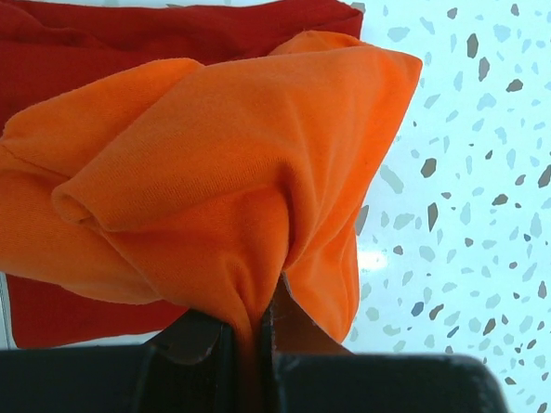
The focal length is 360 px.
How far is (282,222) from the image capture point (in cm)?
10.2

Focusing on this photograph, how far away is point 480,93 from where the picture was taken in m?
0.327

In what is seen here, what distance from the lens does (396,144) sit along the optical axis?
1.024ft

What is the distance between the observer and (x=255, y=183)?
0.327ft

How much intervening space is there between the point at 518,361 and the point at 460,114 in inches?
11.13

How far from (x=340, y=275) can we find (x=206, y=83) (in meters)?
0.119

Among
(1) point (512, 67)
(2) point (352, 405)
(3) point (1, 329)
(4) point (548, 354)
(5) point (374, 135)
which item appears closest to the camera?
(2) point (352, 405)

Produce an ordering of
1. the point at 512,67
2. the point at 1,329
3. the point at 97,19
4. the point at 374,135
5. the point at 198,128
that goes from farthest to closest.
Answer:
the point at 512,67 → the point at 1,329 → the point at 97,19 → the point at 374,135 → the point at 198,128

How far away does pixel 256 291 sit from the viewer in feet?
0.321

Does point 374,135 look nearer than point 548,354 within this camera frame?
Yes

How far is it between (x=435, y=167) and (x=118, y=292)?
0.296 metres

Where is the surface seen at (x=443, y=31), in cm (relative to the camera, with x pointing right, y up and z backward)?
(14.3, 15.0, -30.8)

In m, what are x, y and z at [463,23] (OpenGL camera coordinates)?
(0.162, 0.158, -0.311)

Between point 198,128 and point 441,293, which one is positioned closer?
point 198,128

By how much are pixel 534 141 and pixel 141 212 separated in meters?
0.394

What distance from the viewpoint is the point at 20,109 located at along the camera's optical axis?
218 mm

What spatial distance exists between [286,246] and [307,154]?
0.029 m

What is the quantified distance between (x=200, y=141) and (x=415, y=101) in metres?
0.267

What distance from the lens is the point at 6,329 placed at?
0.821 ft

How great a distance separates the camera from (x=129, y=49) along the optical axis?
234mm

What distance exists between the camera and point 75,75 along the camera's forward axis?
224 mm

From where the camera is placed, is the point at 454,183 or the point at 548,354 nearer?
the point at 454,183

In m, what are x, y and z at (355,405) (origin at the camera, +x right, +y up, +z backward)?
(0.007, -0.017, -0.030)
